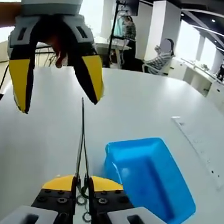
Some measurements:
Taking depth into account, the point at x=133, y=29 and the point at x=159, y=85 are 1474 mm apart.
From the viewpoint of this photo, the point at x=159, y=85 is 679 mm away.
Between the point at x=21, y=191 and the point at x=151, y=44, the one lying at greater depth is the point at x=151, y=44.
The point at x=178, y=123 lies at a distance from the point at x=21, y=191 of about 464 mm.
